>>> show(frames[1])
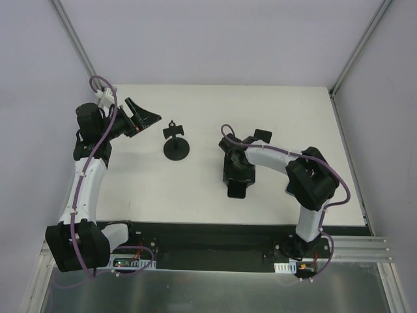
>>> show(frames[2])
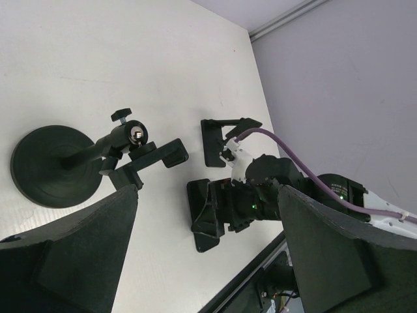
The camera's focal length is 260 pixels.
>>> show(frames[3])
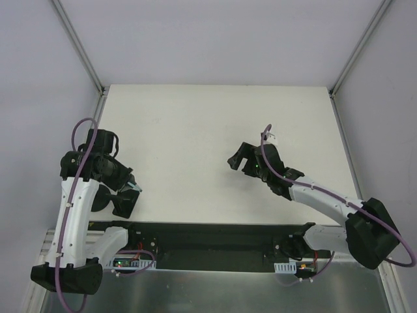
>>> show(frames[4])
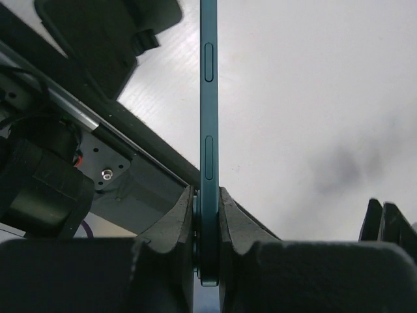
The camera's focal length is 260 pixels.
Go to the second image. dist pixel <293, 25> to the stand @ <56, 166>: 33.8 inches.
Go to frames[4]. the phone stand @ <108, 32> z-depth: 7.0 inches.
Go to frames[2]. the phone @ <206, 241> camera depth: 20.7 inches.
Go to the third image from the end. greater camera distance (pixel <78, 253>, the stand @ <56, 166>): The stand @ <56, 166>.
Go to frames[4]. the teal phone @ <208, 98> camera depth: 4.4 inches.
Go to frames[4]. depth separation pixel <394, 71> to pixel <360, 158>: 4.4 inches.
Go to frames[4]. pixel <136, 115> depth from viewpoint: 12.4 inches.
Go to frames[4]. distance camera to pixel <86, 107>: 11.7 inches.
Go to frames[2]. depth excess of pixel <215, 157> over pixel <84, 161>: 11.8 inches.
